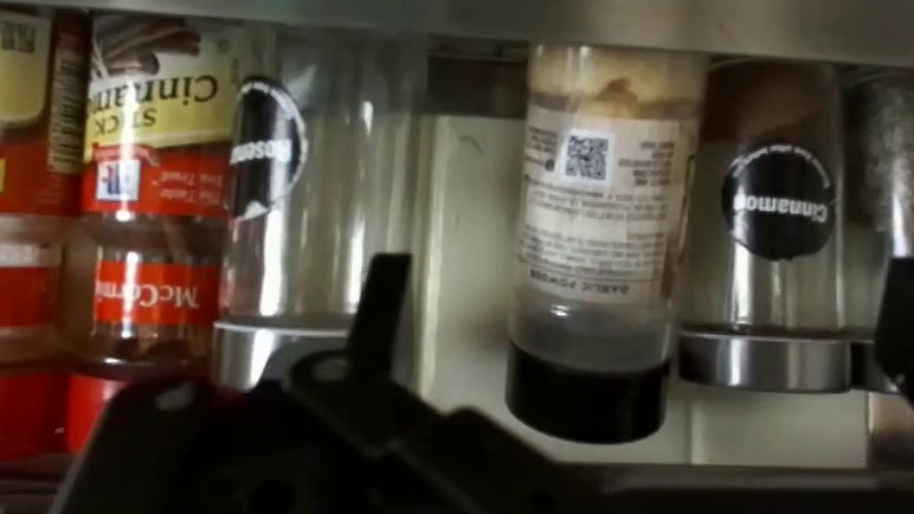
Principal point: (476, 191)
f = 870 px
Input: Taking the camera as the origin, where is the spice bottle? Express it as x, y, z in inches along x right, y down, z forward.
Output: (1.0, 0.3, 7.2)
